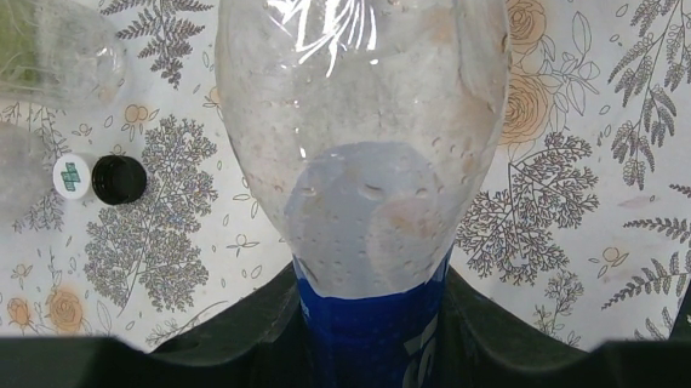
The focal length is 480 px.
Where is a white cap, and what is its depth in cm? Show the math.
Position in the image: (70, 167)
Edges: (73, 154), (73, 199)
Size in pixels = 199 - 154 = 45 px
Real size ≈ 2.8 cm
Depth = focal length × real size / size in pixels = 480 × 2.8 / 45 = 29.9 cm
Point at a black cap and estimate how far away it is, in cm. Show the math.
Position in the image: (119, 180)
Edges: (92, 180), (146, 180)
Size in pixels = 146 - 92 = 54 px
Real size ≈ 3.2 cm
Depth = focal length × real size / size in pixels = 480 × 3.2 / 54 = 28.4 cm
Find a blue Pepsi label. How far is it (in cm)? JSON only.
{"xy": [372, 346], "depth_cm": 8.7}
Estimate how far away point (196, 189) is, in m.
0.285
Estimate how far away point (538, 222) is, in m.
0.243
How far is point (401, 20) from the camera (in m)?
0.070
